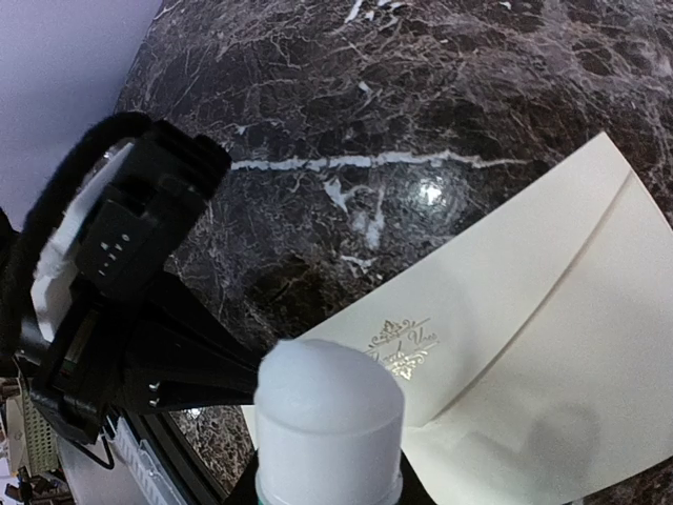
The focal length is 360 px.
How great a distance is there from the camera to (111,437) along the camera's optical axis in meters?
0.32

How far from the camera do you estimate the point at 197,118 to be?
0.26 metres

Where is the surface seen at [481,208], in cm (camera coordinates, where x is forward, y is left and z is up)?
(12.6, -5.8, 1.7)

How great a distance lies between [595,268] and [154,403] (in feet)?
0.63

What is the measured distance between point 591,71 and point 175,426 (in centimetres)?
32.9

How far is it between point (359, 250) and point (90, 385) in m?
0.12

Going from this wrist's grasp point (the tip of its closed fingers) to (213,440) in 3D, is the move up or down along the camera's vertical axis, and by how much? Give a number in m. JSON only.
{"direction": "down", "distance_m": 0.071}

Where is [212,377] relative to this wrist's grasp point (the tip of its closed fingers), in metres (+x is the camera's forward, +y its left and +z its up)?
(0.044, 0.047, 0.001)

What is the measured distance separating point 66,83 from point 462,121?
54.1 centimetres

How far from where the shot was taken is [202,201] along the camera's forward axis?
0.266 feet

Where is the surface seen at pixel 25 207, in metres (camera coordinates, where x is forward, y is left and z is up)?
(0.421, 0.466, 0.070)

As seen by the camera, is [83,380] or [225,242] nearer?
[83,380]

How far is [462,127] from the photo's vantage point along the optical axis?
13.3 centimetres

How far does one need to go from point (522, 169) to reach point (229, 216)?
0.545 feet

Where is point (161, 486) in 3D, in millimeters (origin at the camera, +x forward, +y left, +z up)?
(246, 144, -203)

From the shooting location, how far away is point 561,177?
107 mm

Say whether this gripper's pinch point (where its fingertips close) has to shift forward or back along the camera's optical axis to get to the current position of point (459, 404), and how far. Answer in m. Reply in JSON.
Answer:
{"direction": "forward", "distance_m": 0.028}

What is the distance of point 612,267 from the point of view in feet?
0.31

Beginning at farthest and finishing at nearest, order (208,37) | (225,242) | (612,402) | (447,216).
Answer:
(208,37), (225,242), (447,216), (612,402)

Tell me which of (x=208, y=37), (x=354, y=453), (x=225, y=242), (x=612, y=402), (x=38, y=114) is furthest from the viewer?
(x=38, y=114)

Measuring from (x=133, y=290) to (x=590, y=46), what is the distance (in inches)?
7.23

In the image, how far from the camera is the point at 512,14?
0.12 metres

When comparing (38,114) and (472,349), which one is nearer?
(472,349)

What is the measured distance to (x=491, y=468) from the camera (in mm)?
109

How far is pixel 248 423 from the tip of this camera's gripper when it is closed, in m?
0.12

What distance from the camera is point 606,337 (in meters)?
0.09
